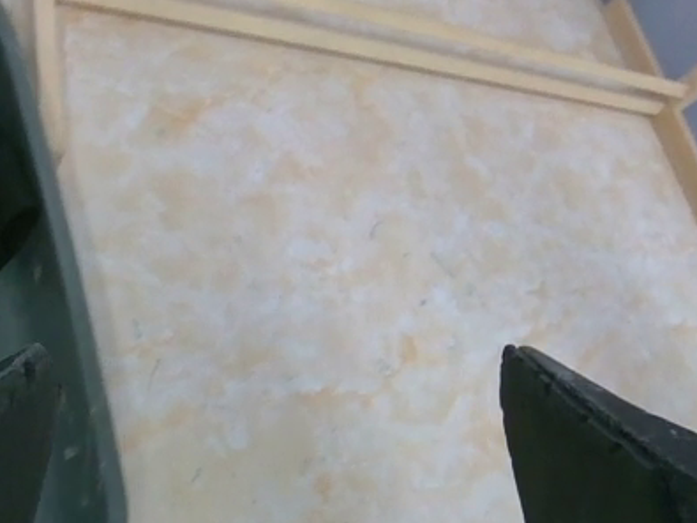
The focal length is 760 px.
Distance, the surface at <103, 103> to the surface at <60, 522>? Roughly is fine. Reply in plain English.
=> Looks like 0.25 m.
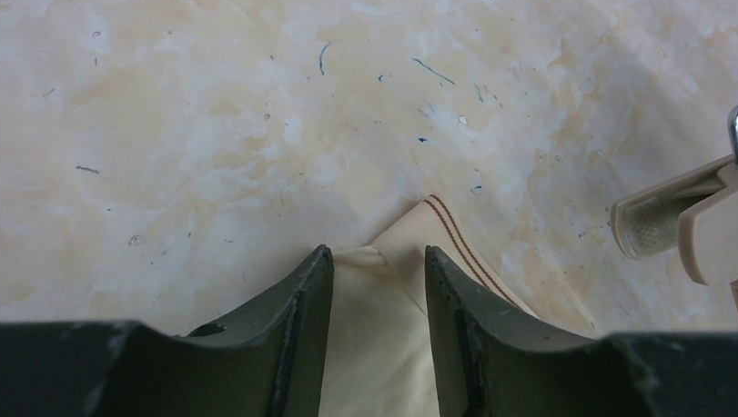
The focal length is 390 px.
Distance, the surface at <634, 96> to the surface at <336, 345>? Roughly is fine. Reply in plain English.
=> Looks like 0.23 m.
